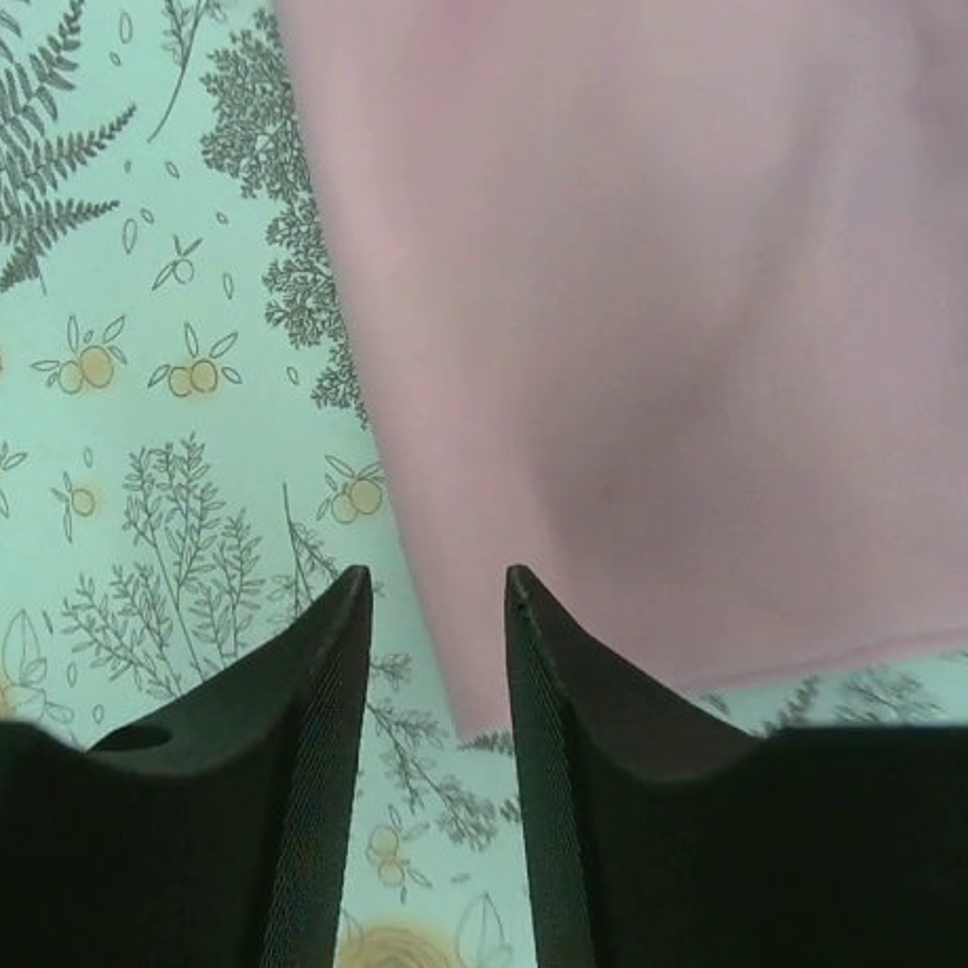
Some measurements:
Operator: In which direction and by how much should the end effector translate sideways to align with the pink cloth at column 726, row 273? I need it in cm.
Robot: Right: 7.3 cm.
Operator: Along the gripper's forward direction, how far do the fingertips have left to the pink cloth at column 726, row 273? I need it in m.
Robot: 0.094 m.
